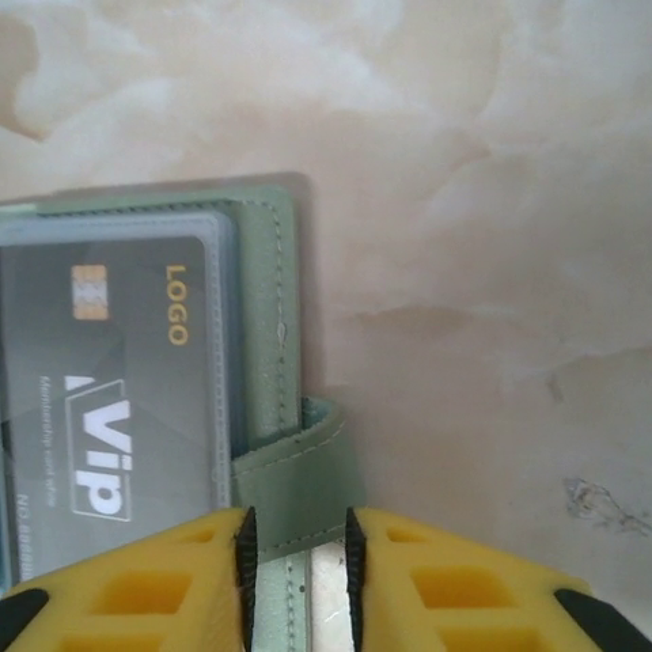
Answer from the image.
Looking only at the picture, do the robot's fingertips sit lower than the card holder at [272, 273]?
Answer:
yes
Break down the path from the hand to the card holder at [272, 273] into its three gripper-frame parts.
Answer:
0.6 cm to the left / 3.6 cm up / 3.4 cm forward
